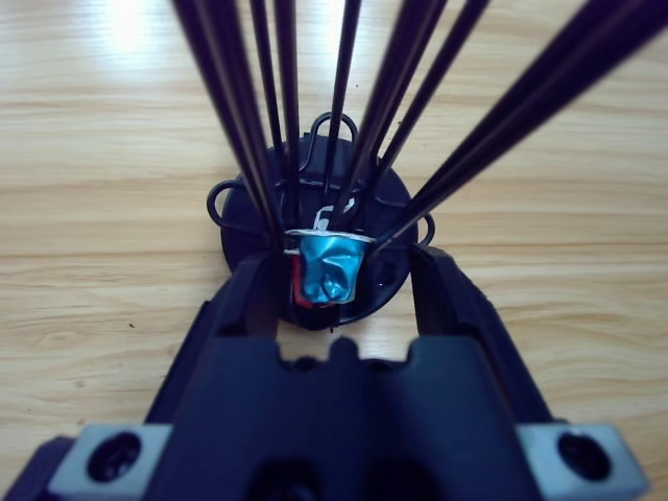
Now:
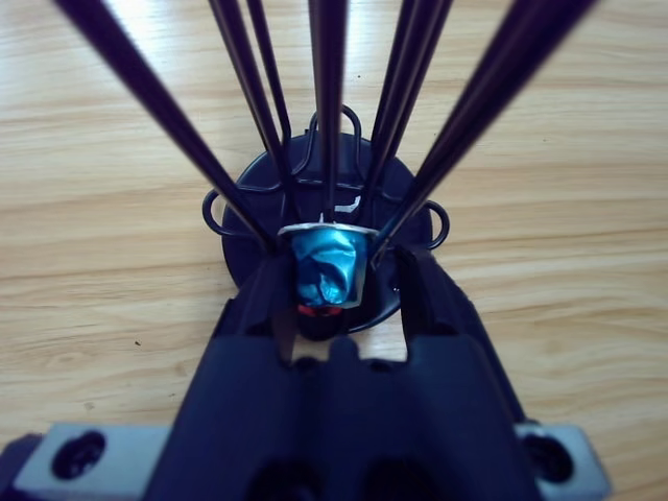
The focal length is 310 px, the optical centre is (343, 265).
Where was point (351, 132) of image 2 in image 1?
[347, 138]
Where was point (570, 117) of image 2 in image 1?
[548, 136]
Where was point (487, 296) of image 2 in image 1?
hidden
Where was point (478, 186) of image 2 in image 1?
[462, 194]
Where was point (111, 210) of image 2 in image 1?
[112, 196]
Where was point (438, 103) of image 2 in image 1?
[430, 116]
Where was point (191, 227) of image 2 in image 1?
[190, 216]
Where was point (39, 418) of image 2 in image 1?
[29, 394]
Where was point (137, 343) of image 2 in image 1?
[131, 326]
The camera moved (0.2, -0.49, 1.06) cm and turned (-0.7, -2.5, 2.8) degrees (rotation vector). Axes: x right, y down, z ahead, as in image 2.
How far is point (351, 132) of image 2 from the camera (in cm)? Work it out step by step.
In image 1: (347, 138)
Lens distortion: small
Corrected for the turn = (347, 138) rotated by (0.7, 2.5, -2.8) degrees = (354, 133)
Shift in x = 354 − 351 = 3 px, too small to triangulate
Estimated depth ≈ 18.0 cm
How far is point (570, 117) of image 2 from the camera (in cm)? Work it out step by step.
In image 1: (548, 136)
Lens distortion: small
Corrected for the turn = (548, 136) rotated by (0.7, 2.5, -2.8) degrees = (562, 117)
Shift in x = 562 − 570 = -8 px, too small to triangulate
Estimated depth ≈ 19.7 cm
